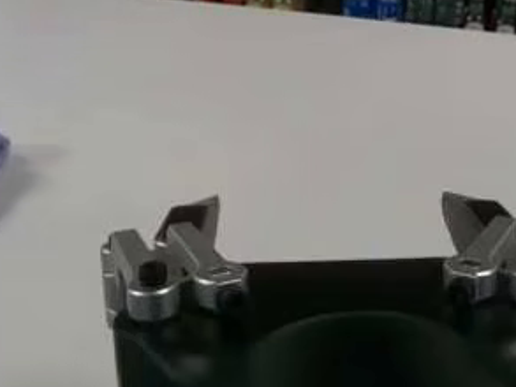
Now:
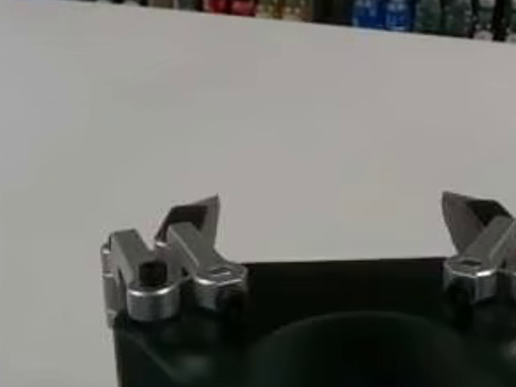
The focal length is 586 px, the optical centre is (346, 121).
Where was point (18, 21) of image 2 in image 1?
[7, 9]
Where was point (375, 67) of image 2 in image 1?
[367, 56]
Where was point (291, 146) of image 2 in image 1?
[282, 134]
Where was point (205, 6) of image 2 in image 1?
out of view
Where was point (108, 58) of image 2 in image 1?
[98, 47]
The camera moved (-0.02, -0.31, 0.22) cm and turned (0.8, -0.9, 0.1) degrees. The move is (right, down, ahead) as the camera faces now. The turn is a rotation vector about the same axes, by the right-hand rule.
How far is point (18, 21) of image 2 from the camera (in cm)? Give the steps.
Match in image 1: (7, 9)
Lens distortion: small
Corrected for the turn = (7, 9) rotated by (-0.8, 0.9, -0.1) degrees = (20, 19)
Parallax in x = 20 - 18 = 2 px, too small to triangulate
Depth by eye ≈ 61.1 cm
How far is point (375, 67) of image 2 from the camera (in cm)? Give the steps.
Match in image 1: (367, 56)
Lens distortion: small
Corrected for the turn = (367, 56) rotated by (-0.8, 0.9, -0.1) degrees = (376, 64)
Parallax in y = 64 - 67 = -3 px, too small to triangulate
Depth by eye ≈ 56.4 cm
